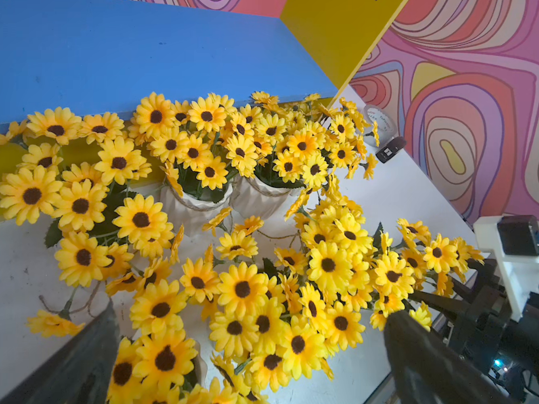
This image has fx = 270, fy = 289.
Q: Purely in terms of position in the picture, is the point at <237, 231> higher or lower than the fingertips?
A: Higher.
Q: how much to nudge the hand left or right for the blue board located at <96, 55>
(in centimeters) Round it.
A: 17 left
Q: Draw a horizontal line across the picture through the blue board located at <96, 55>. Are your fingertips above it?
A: No.
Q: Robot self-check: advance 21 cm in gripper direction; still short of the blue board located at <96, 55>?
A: Yes.
